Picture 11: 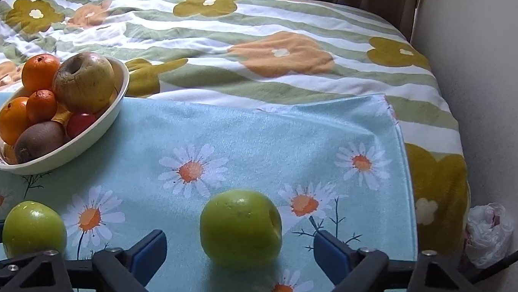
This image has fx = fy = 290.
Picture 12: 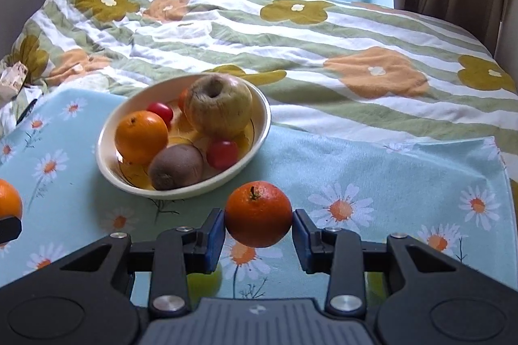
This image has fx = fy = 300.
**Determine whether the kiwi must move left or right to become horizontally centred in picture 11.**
right

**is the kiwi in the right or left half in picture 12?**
left

